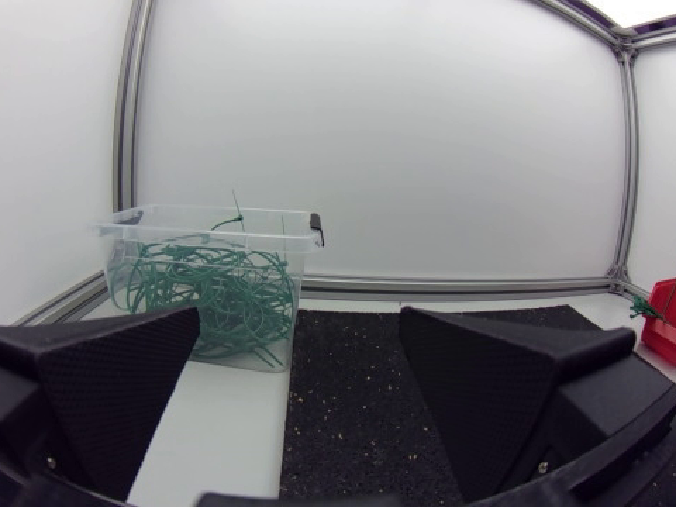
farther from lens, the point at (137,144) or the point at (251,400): the point at (137,144)
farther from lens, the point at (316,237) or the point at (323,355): the point at (323,355)
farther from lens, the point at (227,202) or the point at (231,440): the point at (227,202)
